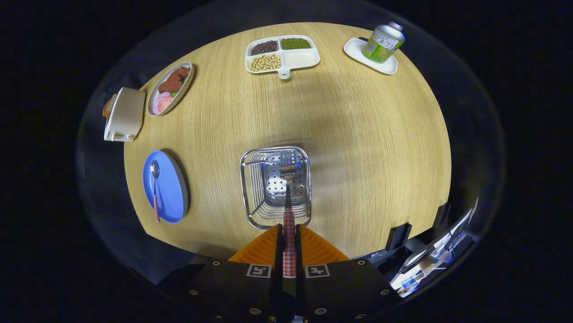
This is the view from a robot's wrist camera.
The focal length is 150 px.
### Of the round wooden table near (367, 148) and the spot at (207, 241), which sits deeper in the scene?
the spot at (207, 241)

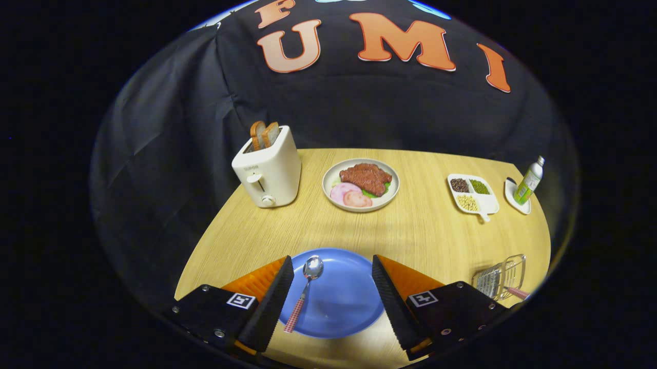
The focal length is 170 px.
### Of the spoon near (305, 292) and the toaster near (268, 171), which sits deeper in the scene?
the toaster

